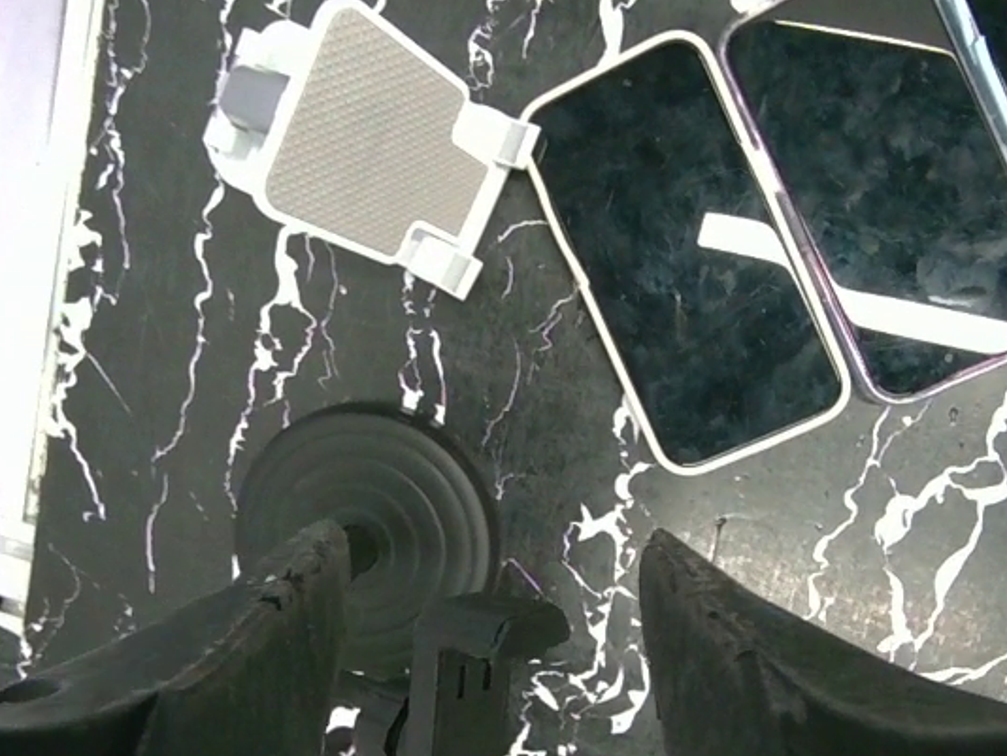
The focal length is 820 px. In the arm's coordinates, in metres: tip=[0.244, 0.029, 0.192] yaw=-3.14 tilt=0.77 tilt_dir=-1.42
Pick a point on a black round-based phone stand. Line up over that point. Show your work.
Black round-based phone stand: pixel (366, 532)
Where the gripper would land: (561, 439)
Error right in the picture: about -0.079 m
Error up in the picture: about -0.039 m
Picture right, in the arm's axes = (cos(yaw), sin(yaw)) = (cos(-3.14), sin(-3.14)) = (-1.000, -0.002)
Picture up, in the arm's axes = (-sin(yaw), cos(yaw)) = (0.002, -1.000)
Move = error right * picture right + error up * picture up = -0.079 * (-1.000, -0.002) + (-0.039) * (0.002, -1.000) = (0.079, 0.039) m
New position = tip + move = (0.244, 0.029) + (0.079, 0.039) = (0.323, 0.068) m
Distance to move = sqrt(0.079^2 + 0.039^2) = 0.088 m
Lined up before the move (within 0.02 m)? 0.088 >= 0.02, so no
